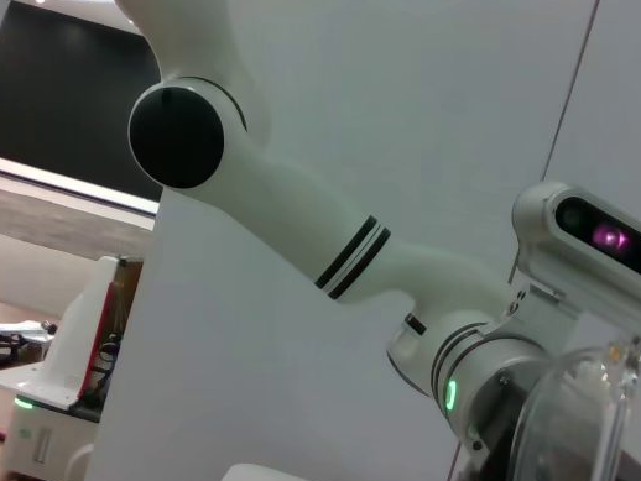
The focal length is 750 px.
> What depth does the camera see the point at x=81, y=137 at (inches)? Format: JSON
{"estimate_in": 174.0}
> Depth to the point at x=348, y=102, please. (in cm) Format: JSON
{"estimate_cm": 77.4}
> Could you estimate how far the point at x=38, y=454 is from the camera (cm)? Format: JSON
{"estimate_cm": 198.2}
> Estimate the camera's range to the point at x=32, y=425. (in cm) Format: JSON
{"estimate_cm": 198.1}
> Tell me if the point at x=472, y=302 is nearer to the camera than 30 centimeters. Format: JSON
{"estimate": false}
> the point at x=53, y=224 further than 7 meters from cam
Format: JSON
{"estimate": false}
